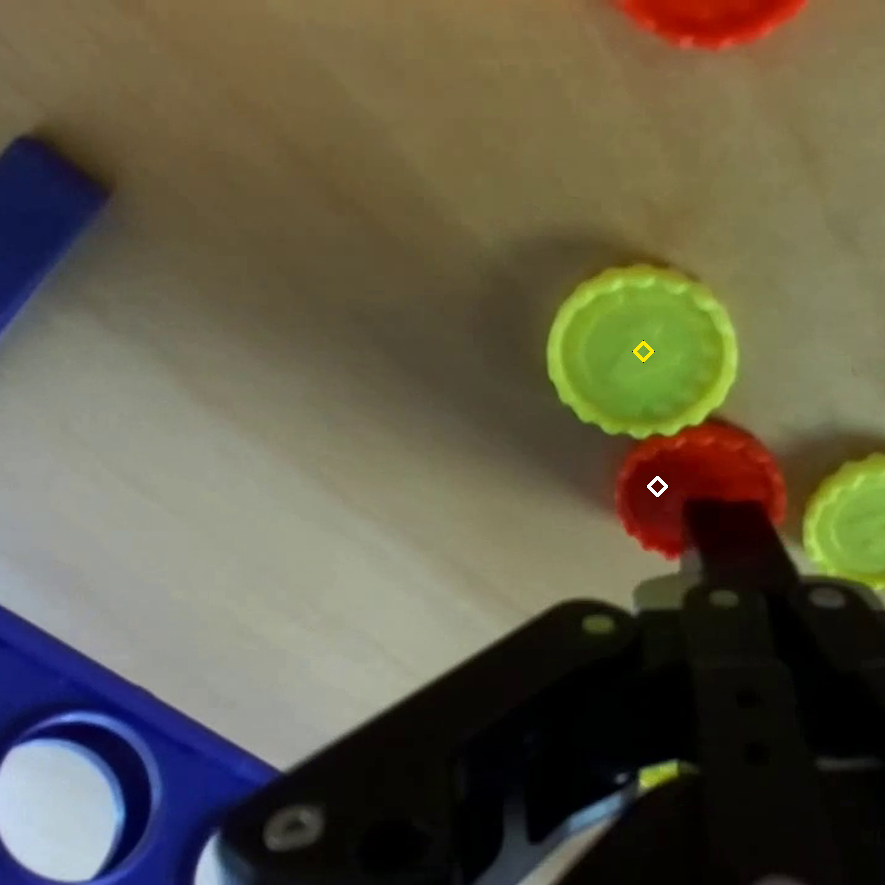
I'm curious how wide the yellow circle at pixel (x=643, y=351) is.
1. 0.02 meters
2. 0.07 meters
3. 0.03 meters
3
